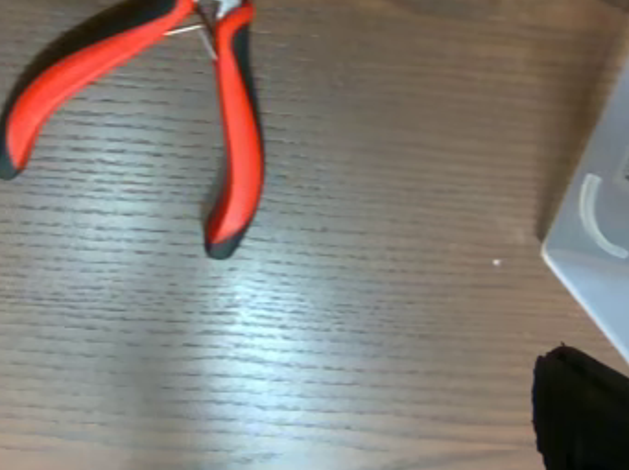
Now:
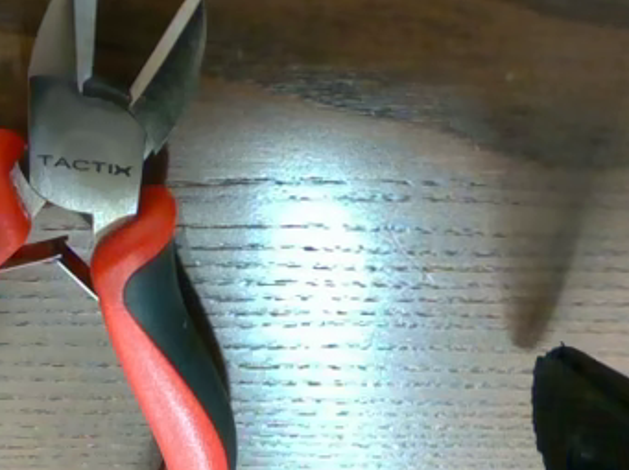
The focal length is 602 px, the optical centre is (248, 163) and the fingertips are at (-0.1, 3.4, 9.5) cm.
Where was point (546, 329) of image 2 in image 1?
[419, 114]
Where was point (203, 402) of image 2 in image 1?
[253, 123]
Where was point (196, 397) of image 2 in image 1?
[251, 117]
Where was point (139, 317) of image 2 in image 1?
[232, 55]
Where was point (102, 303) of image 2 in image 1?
[216, 52]
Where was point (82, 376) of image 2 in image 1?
[183, 129]
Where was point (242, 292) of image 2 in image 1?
[273, 77]
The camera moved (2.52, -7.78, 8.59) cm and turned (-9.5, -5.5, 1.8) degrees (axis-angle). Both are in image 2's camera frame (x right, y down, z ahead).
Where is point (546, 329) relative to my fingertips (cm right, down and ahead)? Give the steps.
In image 1: (419, 114)
Lens distortion: small
Without the rotation = (419, 114) rotated by (9.5, 5.5, -1.8) degrees = (486, 1)
Disparity in y = 1 − 329 = -328 px
Pixels from centre = 1 − 163 = -162 px
Depth = (focal length × move down − pixels from centre × move ahead) / disparity = (602 × (-7.78) − (-162) × 8.59) / (-328) = (-4683.56 − (-1391.58)) / (-328) = -3291.98 / (-328) = 10.0 cm
Right of the camera = (x − centre x) × depth / focal length = (546 − 248) × 10.0 / 602 = 5.0 cm
Down from the camera = (y − centre y) × depth / focal length = (329 − 163) × 10.0 / 602 = 2.8 cm
From the fingertips = (right, down, depth) − fingertips = (5.0, 2.8, 10.0) − (-0.1, 3.4, 9.5) = (5.1, -0.6, 0.5) cm
If I closed now, would that point be between the fingertips? no
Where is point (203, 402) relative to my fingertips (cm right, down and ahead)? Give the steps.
In image 1: (253, 123)
Lens distortion: small
Without the rotation = (253, 123) rotated by (9.5, 5.5, -1.8) degrees = (309, 19)
Disparity in y = 19 − 402 = -383 px
Pixels from centre = 19 − 163 = -144 px
Depth = (focal length × move down − pixels from centre × move ahead) / disparity = (602 × (-7.78) − (-144) × 8.59) / (-383) = (-4683.56 − (-1236.96)) / (-383) = -3446.6 / (-383) = 9.0 cm
Right of the camera = (x − centre x) × depth / focal length = (203 − 248) × 9.0 / 602 = -0.7 cm
Down from the camera = (y − centre y) × depth / focal length = (402 − 163) × 9.0 / 602 = 3.6 cm
From the fingertips = (right, down, depth) − fingertips = (-0.7, 3.6, 9.0) − (-0.1, 3.4, 9.5) = (-0.6, 0.2, -0.5) cm
If I closed now, would that point be between the fingertips? yes
